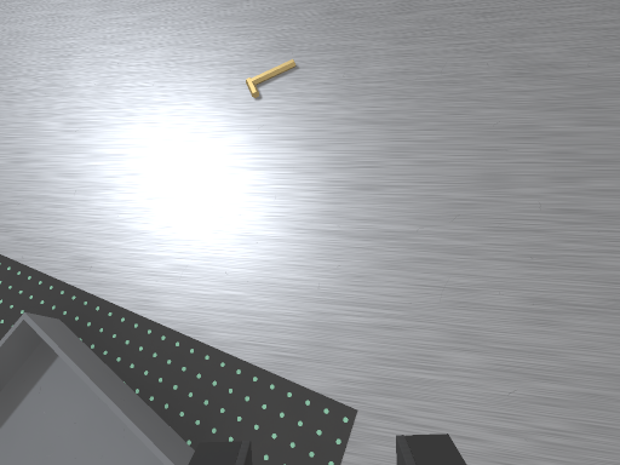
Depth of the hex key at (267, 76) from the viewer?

about 29.7 cm

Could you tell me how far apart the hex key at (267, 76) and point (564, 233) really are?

about 23.1 cm

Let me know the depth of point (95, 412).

about 22.4 cm

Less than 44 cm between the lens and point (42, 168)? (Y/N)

Y

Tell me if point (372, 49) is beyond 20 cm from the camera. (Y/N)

Y

